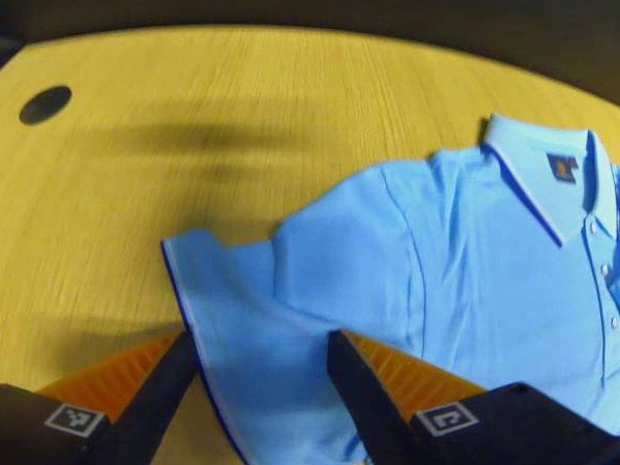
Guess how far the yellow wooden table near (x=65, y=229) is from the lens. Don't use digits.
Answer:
Sixteen centimetres
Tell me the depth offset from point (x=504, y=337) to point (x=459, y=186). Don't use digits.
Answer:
Three centimetres
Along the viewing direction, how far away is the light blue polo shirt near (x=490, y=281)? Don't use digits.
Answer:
Seventeen centimetres
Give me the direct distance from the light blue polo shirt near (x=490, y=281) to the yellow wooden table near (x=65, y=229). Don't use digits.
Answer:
Twenty-five centimetres
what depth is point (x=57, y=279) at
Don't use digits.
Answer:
Fourteen centimetres
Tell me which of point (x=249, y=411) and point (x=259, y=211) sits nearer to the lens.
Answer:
Point (x=249, y=411)
